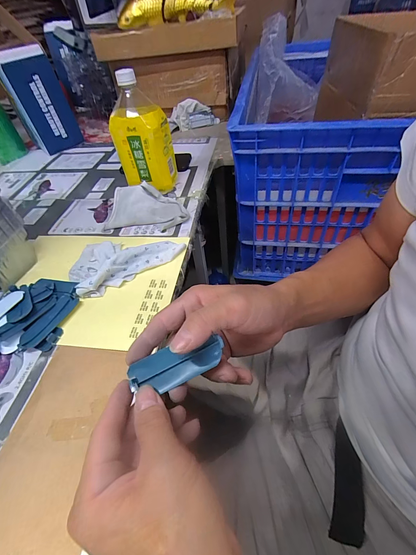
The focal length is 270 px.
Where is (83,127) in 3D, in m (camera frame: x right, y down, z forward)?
(-0.434, -0.524, 0.933)

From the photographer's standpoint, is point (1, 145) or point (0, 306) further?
point (1, 145)

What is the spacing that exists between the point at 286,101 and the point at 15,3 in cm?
86.7

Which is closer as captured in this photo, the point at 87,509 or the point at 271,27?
the point at 87,509

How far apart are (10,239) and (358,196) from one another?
2.129ft

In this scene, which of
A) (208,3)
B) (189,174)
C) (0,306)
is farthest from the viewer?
(208,3)

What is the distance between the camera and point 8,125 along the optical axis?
0.738 m

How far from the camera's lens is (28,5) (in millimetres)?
796

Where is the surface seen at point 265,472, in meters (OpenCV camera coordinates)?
(0.081, 0.273, 0.371)

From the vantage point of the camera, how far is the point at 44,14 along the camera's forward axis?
32.30 inches

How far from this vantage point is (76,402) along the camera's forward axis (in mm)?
277

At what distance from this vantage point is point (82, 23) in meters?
0.884

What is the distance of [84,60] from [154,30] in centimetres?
27.7

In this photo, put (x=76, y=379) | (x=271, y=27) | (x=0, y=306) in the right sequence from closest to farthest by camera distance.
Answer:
(x=76, y=379), (x=0, y=306), (x=271, y=27)

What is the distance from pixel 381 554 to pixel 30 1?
4.605 feet

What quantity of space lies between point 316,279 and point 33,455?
1.101 ft

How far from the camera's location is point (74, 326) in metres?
0.344

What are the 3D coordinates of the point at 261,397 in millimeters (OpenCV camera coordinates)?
(89, 201, 443)

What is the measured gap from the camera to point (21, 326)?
341mm

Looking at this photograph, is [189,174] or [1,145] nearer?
[189,174]

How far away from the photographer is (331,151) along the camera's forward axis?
0.506 meters

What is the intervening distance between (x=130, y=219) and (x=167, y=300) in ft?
0.669

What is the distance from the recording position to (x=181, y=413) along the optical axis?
0.226m
